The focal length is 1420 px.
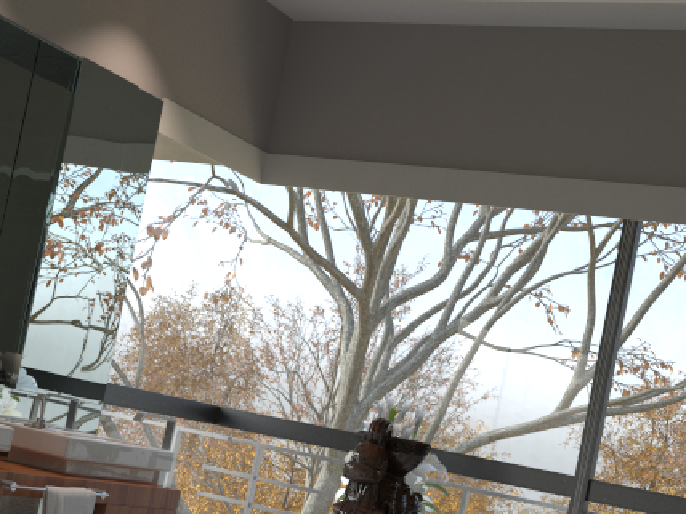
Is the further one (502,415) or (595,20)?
(502,415)

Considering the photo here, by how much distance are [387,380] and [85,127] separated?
14.6 meters

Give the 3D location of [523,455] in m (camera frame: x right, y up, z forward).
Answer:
(1.00, -1.11, 8.00)

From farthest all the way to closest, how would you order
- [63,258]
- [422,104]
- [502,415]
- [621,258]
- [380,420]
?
[502,415] > [422,104] > [621,258] > [63,258] > [380,420]

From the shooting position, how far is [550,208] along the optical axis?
6.29m

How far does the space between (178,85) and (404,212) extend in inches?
546

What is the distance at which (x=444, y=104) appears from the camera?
21.7 feet

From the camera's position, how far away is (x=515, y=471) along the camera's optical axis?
6161 millimetres

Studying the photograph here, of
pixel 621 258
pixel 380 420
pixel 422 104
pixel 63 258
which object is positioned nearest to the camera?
pixel 380 420

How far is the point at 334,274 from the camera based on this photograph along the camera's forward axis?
18.5m

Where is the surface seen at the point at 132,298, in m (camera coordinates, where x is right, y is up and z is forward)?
(-1.22, -0.24, 8.16)

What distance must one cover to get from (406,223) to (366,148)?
1251cm

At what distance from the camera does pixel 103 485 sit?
5.23 metres

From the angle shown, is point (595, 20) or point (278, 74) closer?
point (595, 20)

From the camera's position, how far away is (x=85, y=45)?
5.62 m

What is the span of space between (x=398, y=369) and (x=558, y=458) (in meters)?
13.8

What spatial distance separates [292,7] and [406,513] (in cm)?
533

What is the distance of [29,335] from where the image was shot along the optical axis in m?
5.44

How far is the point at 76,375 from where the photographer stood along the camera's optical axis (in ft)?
18.8

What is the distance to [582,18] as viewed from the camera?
6.29 meters

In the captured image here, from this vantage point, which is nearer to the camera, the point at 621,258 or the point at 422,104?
the point at 621,258

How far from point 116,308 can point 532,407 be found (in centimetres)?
300

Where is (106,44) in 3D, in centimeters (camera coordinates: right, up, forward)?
(-95, 86, 574)
